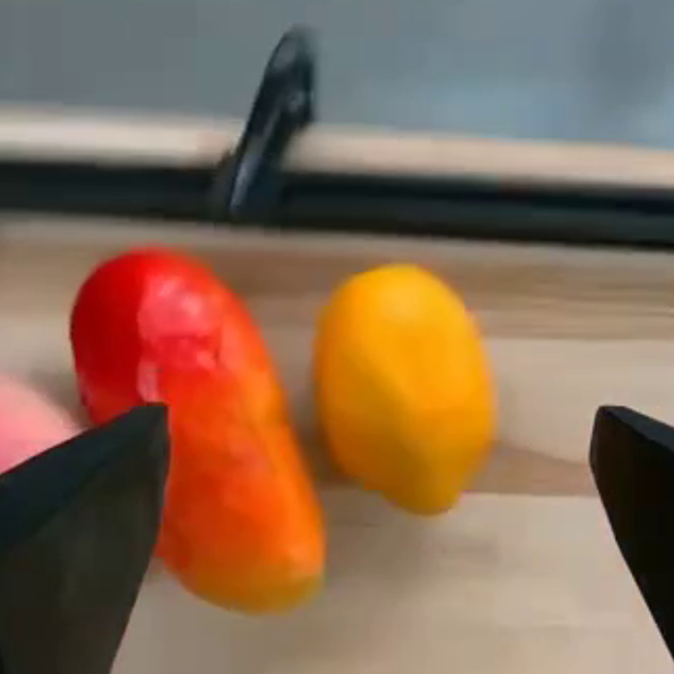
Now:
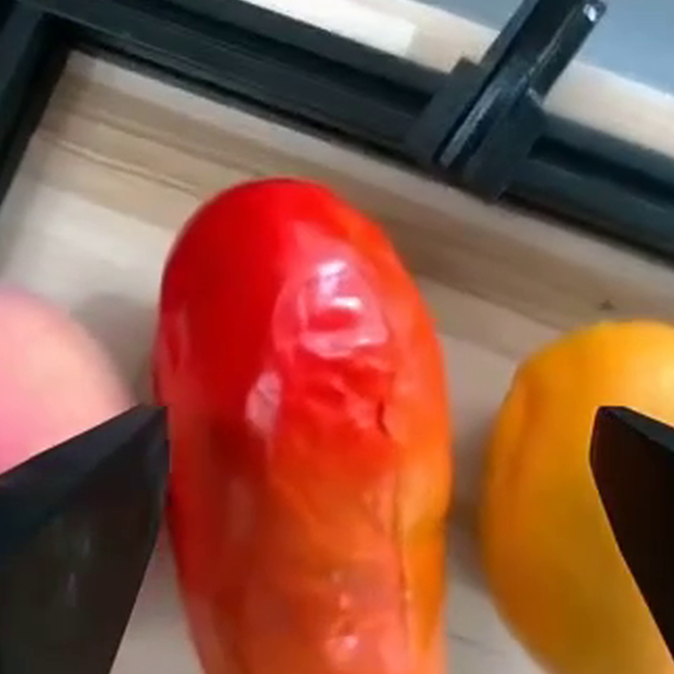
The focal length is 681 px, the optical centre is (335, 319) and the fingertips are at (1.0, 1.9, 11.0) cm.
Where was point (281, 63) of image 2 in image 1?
[112, 185]
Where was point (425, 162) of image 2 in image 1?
[220, 217]
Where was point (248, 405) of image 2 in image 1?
[143, 384]
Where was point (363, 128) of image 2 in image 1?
[175, 208]
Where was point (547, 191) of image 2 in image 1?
[302, 214]
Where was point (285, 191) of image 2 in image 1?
[134, 258]
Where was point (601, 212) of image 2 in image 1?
[339, 216]
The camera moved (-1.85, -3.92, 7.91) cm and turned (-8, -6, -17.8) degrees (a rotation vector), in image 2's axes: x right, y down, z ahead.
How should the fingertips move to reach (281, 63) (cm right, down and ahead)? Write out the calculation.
In image 1: (112, 185)
Lens distortion: small
Corrected for the turn = (112, 185) rotated by (8, 6, 17.8) degrees = (246, 36)
Parallax in x = 246 - 281 = -35 px
Pixels from centre = 246 - 335 = -89 px
Depth = (focal length * move right - pixels from centre * move ahead) / parallax = (681 * (-1.85) - (-89) * 7.91) / (-35) = (-1259.85 - (-703.99)) / (-35) = -555.86 / (-35) = 15.9 cm
Right of the camera = (x - centre x) * depth / focal length = (281 - 335) * 15.9 / 681 = -1.3 cm
Down from the camera = (y - centre y) * depth / focal length = (63 - 319) * 15.9 / 681 = -6.0 cm
Offset = (right, down, depth) - fingertips = (-1.3, -6.0, 15.9) - (1.0, 1.9, 11.0) = (-2.3, -7.9, 4.9) cm
Between the fingers? no
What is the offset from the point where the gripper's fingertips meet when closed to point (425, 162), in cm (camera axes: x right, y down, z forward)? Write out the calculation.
In image 1: (220, 217)
Lens distortion: small
Corrected for the turn = (220, 217) rotated by (8, 6, 17.8) degrees = (341, 100)
Parallax in x = 341 - 425 = -84 px
Pixels from centre = 341 - 335 = 6 px
Depth = (focal length * move right - pixels from centre * move ahead) / parallax = (681 * (-1.85) - 6 * 7.91) / (-84) = (-1259.85 - 47.46) / (-84) = -1307.31 / (-84) = 15.6 cm
Right of the camera = (x - centre x) * depth / focal length = (425 - 335) * 15.6 / 681 = 2.1 cm
Down from the camera = (y - centre y) * depth / focal length = (162 - 319) * 15.6 / 681 = -3.6 cm
Offset = (right, down, depth) - fingertips = (2.1, -3.6, 15.6) - (1.0, 1.9, 11.0) = (1.1, -5.5, 4.6) cm
Between the fingers? no
